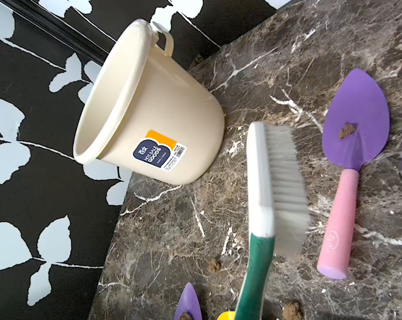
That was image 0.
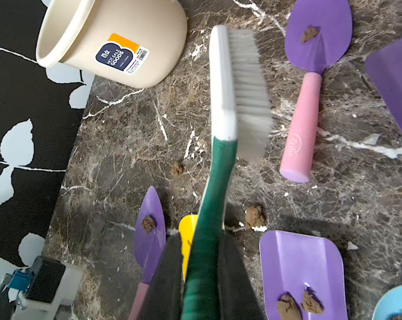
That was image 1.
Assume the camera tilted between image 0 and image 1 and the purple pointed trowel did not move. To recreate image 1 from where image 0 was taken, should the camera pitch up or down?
down
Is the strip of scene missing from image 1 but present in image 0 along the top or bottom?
top
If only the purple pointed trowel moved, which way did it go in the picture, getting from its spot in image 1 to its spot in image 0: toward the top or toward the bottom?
toward the bottom
